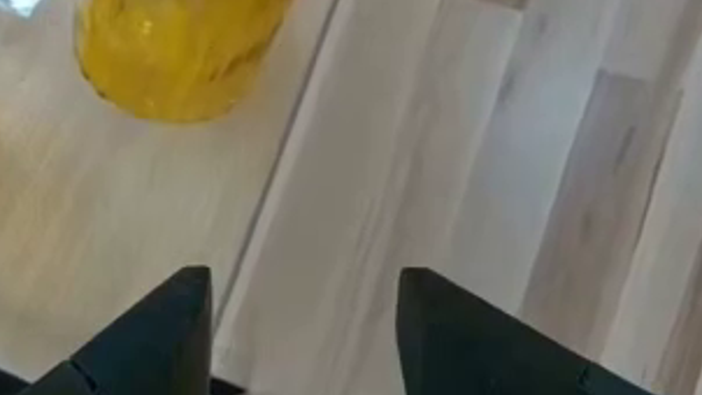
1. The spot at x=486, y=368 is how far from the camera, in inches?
3.1 in.
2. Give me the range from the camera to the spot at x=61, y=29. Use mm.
276 mm.
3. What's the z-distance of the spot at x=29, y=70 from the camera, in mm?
274 mm.
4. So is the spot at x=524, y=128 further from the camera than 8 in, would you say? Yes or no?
Yes.
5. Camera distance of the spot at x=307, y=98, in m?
0.420 m.
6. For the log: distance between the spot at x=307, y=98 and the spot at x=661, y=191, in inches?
7.4 in.
